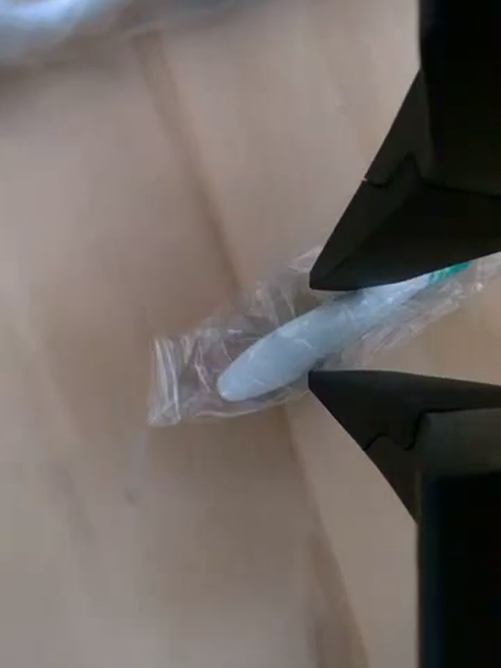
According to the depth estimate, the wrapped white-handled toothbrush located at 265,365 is 10.6 centimeters from the camera.
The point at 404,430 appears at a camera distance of 6.2 centimeters.
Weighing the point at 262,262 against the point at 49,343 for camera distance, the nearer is the point at 49,343.
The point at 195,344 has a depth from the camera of 11.0 centimeters.
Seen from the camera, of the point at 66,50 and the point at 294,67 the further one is the point at 294,67.
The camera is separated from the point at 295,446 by 11.6 centimeters.
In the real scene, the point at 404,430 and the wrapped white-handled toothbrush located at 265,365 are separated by 4.8 centimeters, point to point.
